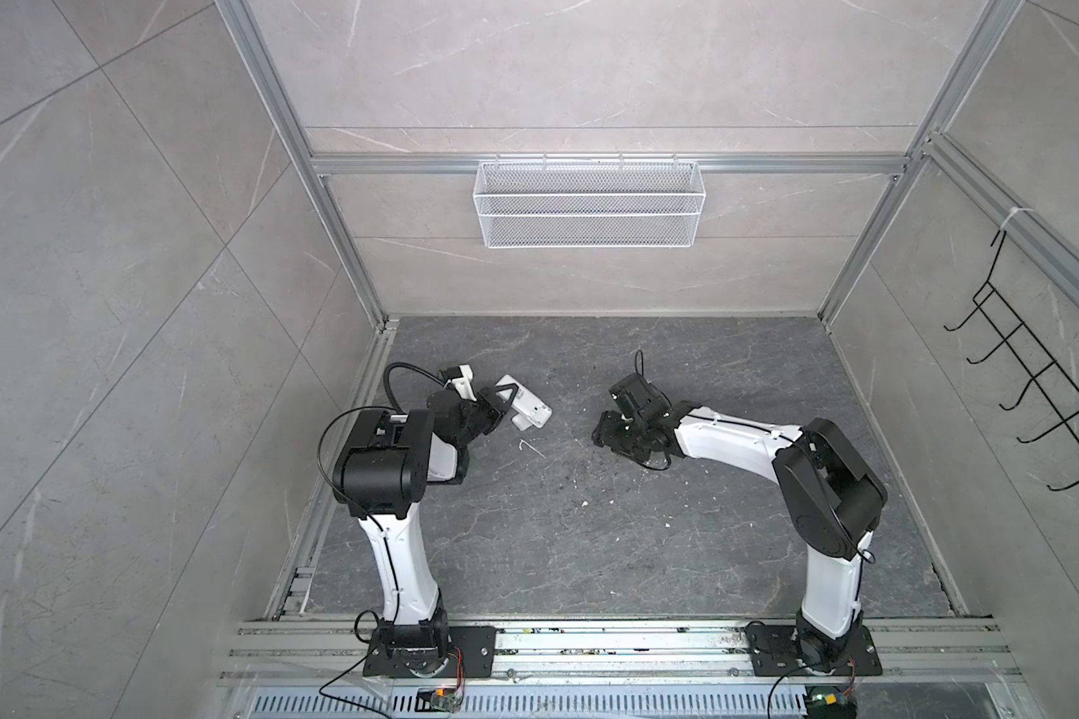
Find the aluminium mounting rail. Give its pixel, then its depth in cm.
(916, 650), 76.7 cm
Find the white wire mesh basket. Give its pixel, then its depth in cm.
(647, 208), 90.2 cm
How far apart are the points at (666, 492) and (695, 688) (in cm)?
31.7
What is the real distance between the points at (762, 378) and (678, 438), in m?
0.519
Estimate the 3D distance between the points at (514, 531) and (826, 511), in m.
0.568
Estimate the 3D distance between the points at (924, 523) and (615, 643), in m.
0.667
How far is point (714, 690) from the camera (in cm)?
72.2
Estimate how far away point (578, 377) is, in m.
1.109
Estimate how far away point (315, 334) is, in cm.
98.6
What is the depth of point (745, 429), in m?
0.599
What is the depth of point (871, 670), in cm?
73.5
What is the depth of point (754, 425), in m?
0.603
